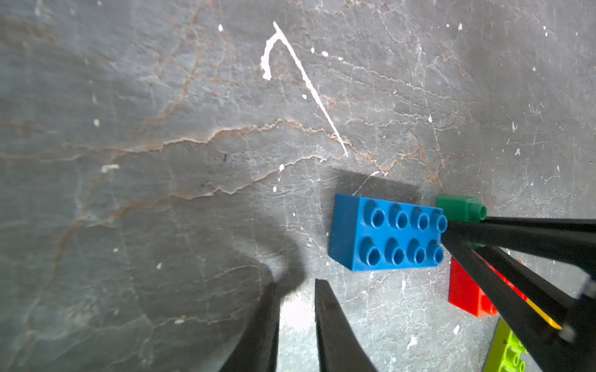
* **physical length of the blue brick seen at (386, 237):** 6.2 cm
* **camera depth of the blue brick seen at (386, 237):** 10.2 cm
